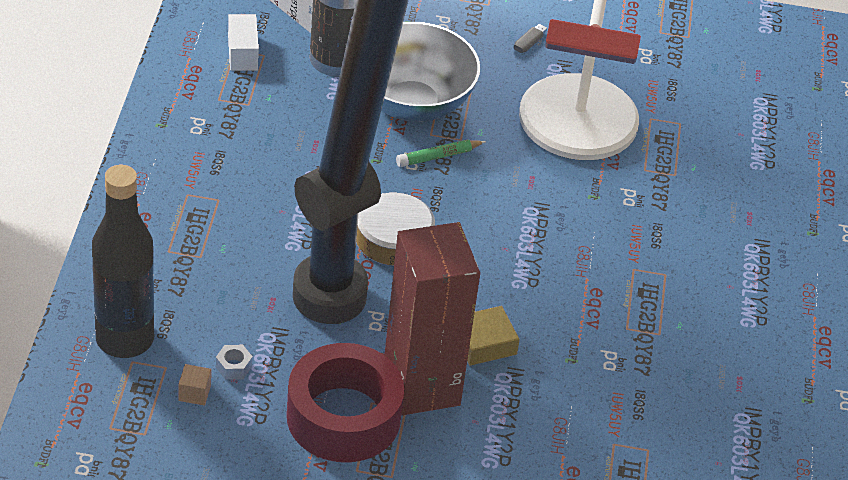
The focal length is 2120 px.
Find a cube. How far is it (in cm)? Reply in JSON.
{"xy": [194, 384], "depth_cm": 211.5}
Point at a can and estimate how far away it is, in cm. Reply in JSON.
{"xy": [387, 224], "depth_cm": 228.1}
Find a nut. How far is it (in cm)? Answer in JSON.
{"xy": [234, 368], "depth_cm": 214.7}
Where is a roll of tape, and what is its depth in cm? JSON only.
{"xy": [337, 429], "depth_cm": 206.3}
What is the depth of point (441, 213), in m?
2.349
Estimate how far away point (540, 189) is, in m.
2.389
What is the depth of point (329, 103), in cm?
245.9
